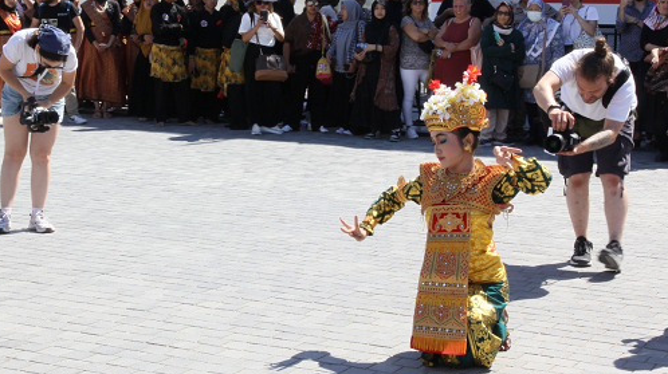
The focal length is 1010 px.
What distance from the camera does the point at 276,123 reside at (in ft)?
46.6

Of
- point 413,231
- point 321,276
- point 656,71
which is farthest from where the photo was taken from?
point 656,71

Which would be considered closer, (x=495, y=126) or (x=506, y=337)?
(x=506, y=337)

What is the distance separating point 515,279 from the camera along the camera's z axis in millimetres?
6845

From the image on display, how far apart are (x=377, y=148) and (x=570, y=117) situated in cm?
730

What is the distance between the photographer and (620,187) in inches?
283

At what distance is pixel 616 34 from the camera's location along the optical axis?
13.2 metres

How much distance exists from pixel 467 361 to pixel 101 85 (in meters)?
11.3

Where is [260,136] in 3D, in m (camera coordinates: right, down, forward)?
(-0.99, -0.69, 13.78)

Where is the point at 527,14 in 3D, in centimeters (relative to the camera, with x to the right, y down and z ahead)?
(251, -224, 1306)

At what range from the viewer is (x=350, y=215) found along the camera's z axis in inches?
346

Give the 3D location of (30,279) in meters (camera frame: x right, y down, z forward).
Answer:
(-1.98, 0.60, 6.70)

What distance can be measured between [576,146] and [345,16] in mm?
8471

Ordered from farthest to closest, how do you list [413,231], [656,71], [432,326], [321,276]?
[656,71]
[413,231]
[321,276]
[432,326]

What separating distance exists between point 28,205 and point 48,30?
193cm

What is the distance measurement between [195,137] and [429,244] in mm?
8646

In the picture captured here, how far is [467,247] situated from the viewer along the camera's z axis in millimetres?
5161

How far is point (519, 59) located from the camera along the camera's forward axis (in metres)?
12.9

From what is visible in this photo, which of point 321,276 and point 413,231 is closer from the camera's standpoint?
point 321,276

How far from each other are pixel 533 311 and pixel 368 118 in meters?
7.92

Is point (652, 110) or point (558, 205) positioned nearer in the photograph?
point (558, 205)

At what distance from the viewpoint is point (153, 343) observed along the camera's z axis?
545 cm

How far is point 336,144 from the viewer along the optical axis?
1314 centimetres
